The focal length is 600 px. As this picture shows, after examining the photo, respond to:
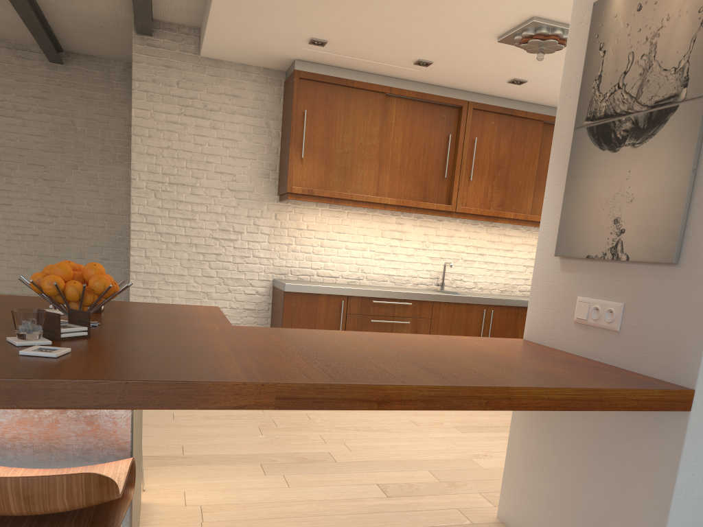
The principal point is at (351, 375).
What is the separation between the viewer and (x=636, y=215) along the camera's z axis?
7.08 feet

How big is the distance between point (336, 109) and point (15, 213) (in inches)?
148

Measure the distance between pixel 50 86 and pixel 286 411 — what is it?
4.60 meters

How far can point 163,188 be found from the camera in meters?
5.43

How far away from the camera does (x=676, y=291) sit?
2.02m

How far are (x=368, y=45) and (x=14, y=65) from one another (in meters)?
3.99

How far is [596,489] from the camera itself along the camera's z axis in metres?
2.36

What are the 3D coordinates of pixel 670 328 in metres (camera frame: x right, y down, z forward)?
(1.08, -0.16, 2.04)

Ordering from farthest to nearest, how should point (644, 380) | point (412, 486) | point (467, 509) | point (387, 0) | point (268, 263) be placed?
1. point (268, 263)
2. point (387, 0)
3. point (412, 486)
4. point (467, 509)
5. point (644, 380)

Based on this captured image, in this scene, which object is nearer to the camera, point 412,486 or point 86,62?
point 412,486

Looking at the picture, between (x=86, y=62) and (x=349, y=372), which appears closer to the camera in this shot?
(x=349, y=372)

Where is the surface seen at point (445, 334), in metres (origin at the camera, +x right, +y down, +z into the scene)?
(0.93, -0.40, 5.93)

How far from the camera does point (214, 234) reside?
566cm

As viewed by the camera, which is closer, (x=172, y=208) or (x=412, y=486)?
(x=412, y=486)

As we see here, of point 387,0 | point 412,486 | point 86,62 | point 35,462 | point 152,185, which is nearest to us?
point 35,462

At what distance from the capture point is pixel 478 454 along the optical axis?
4.00 metres

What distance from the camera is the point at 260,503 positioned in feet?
9.71

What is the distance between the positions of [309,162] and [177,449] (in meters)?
3.00

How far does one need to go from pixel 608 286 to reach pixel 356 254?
4.00 metres

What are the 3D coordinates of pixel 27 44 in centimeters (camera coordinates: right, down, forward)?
(-334, -341, 618)

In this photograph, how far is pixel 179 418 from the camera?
4.19 m

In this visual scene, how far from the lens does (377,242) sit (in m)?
6.14

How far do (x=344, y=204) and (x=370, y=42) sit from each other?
1.38 m
